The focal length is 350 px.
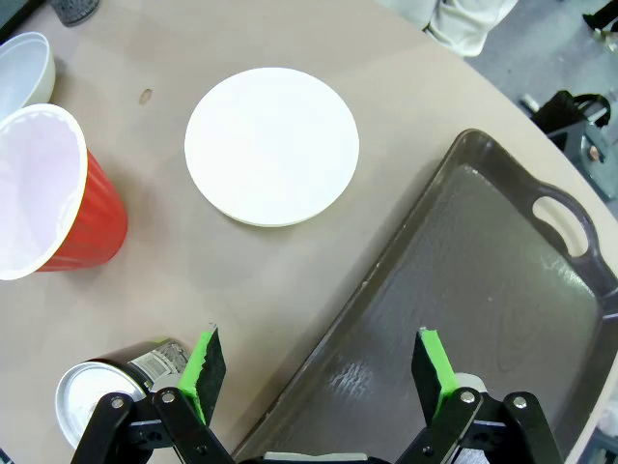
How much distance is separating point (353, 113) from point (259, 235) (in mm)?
129

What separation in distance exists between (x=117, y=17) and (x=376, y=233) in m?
0.338

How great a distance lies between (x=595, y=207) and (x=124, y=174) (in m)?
0.473

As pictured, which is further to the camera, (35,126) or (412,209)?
(412,209)

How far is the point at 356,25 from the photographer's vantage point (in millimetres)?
300

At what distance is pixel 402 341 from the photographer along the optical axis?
250 millimetres

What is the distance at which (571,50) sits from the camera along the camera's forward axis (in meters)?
1.528

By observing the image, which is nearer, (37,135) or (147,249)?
(37,135)

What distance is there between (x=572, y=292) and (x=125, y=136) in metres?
0.435

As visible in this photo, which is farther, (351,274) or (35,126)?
(351,274)

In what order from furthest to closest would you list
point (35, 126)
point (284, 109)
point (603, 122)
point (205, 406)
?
point (603, 122), point (284, 109), point (35, 126), point (205, 406)

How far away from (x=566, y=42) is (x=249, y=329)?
246.4 cm

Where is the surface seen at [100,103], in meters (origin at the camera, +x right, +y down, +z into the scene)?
(-0.189, -0.120, 0.254)

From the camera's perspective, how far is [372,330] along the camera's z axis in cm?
24.9

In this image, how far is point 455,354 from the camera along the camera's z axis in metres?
0.253

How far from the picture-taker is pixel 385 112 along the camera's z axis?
28.5 cm

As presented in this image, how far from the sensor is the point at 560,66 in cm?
147.3

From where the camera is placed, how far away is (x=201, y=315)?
23.8 cm

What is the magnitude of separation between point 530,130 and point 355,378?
0.980 ft

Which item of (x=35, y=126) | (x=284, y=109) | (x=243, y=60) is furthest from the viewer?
(x=243, y=60)

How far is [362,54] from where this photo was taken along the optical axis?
11.58 inches

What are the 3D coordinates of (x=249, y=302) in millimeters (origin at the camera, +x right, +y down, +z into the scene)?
(-46, 44, 245)

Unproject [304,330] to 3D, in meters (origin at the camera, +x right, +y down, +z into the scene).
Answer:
(-0.007, 0.065, 0.246)
